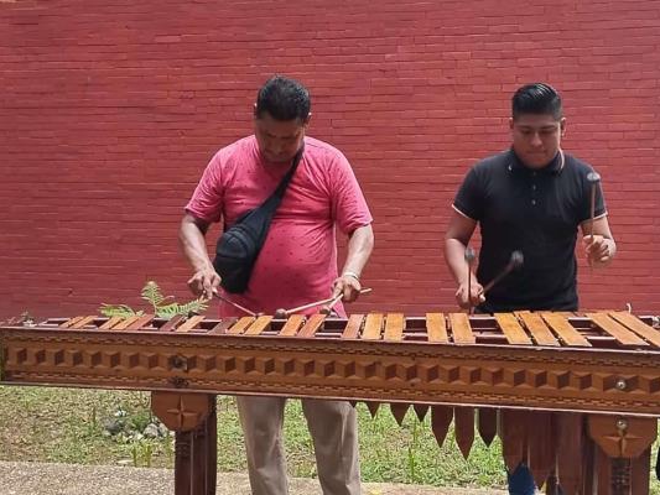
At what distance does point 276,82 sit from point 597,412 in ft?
4.75

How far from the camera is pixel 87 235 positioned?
7.18 metres

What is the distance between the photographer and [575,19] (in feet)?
19.3

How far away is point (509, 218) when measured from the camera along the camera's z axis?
296 cm

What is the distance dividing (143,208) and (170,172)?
15.0 inches

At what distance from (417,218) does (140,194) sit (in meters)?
2.29

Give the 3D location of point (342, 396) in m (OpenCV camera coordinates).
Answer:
(0.04, 0.42, 2.36)

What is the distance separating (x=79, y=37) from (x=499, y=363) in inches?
226

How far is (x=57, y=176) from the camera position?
283 inches

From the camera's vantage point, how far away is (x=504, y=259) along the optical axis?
3.01m

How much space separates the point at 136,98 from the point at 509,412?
5216 mm

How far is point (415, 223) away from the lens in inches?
251

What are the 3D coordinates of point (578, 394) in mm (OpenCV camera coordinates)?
(666, 394, 2199)

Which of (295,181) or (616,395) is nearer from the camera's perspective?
(616,395)

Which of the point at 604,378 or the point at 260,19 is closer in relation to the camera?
the point at 604,378

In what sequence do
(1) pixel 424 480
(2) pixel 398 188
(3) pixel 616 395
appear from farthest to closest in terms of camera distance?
(2) pixel 398 188 → (1) pixel 424 480 → (3) pixel 616 395

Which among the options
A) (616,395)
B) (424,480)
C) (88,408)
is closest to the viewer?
(616,395)

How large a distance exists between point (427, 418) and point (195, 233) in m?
2.49

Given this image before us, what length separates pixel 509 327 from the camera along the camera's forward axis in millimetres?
2471

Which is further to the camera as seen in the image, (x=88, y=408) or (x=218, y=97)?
(x=218, y=97)

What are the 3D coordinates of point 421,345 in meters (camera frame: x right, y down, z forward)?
(0.25, 0.27, 2.28)

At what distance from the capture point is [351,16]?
6342mm

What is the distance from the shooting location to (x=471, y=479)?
13.0ft
